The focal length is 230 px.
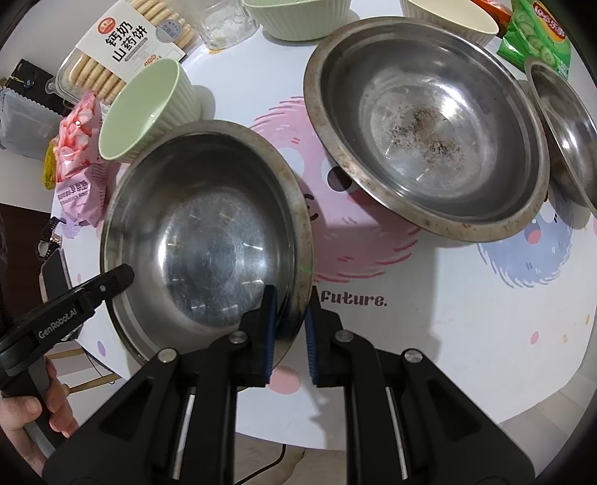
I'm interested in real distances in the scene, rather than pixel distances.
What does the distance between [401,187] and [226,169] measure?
4.94 inches

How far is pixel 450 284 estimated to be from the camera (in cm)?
13.1

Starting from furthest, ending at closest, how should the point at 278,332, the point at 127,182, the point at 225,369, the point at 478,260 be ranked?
the point at 127,182
the point at 478,260
the point at 278,332
the point at 225,369

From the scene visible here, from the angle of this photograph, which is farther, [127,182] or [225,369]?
[127,182]

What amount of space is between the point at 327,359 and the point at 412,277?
0.10 meters

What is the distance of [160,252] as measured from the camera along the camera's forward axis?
0.18m

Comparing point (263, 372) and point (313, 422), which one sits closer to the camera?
point (263, 372)

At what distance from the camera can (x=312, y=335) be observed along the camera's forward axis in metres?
0.08

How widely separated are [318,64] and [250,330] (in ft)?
0.51

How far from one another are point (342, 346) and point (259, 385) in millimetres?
31

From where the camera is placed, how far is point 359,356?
0.215 feet

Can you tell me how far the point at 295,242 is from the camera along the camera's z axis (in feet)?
0.36

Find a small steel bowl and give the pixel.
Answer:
[567, 134]

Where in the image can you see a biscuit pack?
[127,49]

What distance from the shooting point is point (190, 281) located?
174mm

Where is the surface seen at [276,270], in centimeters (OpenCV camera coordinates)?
(-0.8, 2.4, 15.5)

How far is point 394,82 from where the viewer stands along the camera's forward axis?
0.15 m

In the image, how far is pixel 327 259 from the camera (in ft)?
0.51

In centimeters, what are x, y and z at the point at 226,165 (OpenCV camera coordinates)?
(-4.4, -4.9, 15.2)
